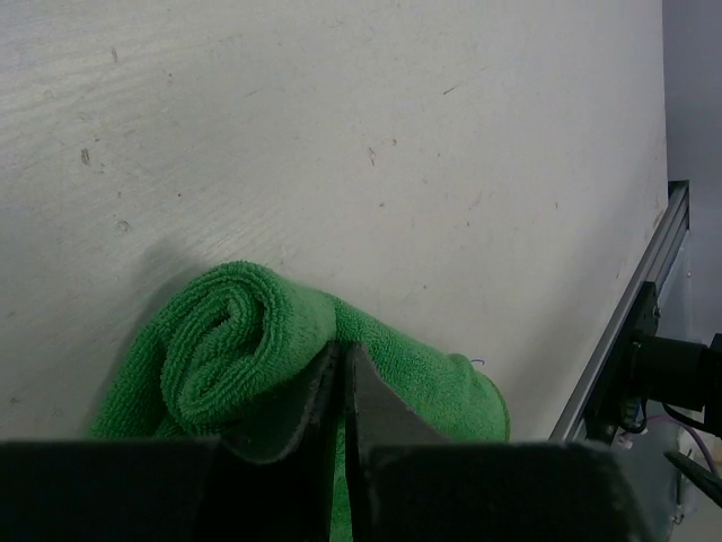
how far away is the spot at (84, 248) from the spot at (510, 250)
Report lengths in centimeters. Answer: about 22.4 cm
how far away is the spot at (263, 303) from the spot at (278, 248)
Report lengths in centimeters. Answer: about 4.0 cm
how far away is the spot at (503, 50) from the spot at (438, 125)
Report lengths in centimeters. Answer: about 7.7 cm
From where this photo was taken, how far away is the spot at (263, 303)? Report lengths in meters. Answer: about 0.114 m
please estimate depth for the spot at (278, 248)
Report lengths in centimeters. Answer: about 15.1 cm
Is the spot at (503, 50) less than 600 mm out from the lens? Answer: yes
